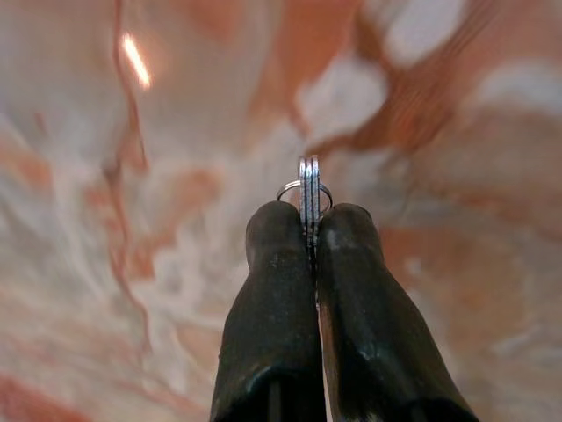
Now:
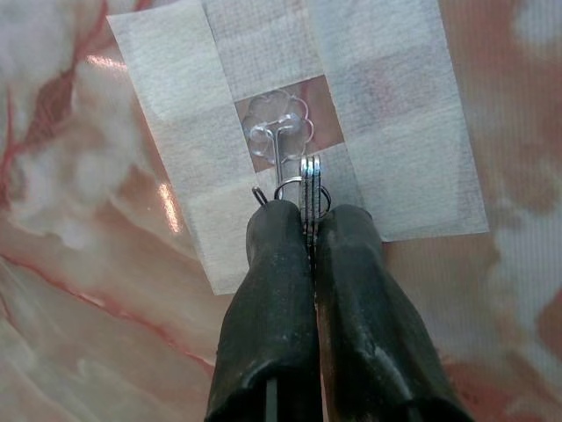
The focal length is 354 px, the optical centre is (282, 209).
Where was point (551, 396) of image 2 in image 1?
out of view
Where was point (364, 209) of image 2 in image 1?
moved
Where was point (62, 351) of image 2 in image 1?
out of view
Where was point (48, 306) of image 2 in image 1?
out of view
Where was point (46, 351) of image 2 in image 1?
out of view
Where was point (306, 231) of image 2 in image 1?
on the gripper
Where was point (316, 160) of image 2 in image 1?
moved
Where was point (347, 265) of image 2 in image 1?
on the gripper
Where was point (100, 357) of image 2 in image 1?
out of view
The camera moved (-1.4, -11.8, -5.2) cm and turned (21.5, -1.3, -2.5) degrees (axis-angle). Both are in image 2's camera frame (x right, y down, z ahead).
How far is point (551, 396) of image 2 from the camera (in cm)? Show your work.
Match in image 1: out of view, so can't triangulate
Estimated depth ≈ 12.0 cm
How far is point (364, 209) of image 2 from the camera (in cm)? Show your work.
Match in image 1: it moved, so can't triangulate
Estimated depth ≈ 11.4 cm
